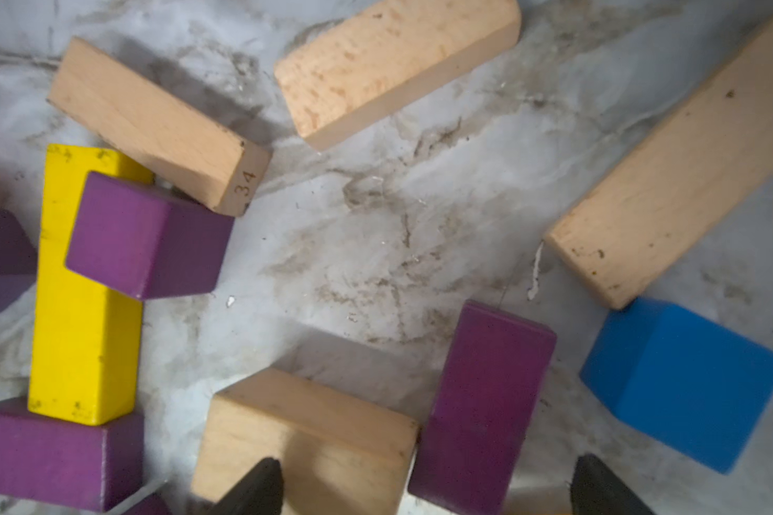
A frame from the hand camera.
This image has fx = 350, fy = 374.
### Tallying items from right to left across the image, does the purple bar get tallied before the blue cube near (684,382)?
no

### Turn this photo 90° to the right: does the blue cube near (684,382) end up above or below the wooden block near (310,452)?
below

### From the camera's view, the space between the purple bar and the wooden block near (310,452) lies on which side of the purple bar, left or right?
left

